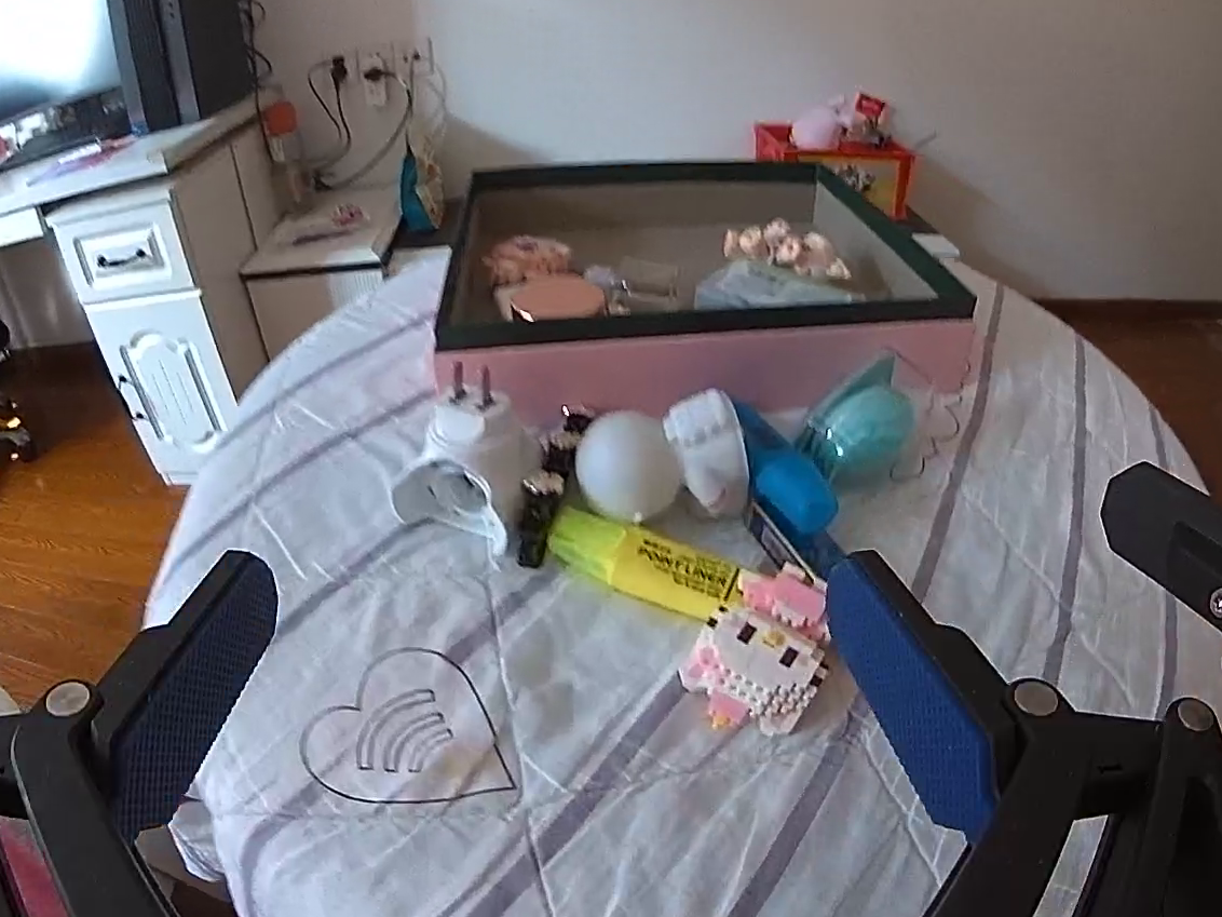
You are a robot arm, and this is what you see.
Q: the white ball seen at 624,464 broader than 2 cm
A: yes
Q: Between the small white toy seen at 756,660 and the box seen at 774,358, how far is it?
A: Straight line: 6.4 in.
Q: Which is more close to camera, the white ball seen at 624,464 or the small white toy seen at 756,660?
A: The small white toy, I think.
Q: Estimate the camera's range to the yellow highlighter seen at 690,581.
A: 8.8 in from the camera.
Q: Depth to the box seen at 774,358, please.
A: I'd estimate 12.0 in.
